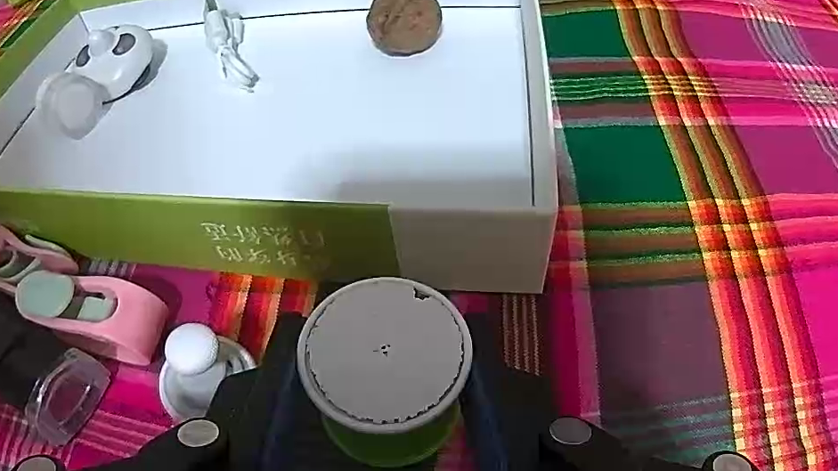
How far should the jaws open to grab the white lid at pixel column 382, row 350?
3.4 centimetres
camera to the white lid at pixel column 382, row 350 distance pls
10.4 centimetres
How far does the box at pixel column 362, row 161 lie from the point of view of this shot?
18.1 centimetres
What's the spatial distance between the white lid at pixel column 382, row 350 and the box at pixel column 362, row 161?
8.8 centimetres
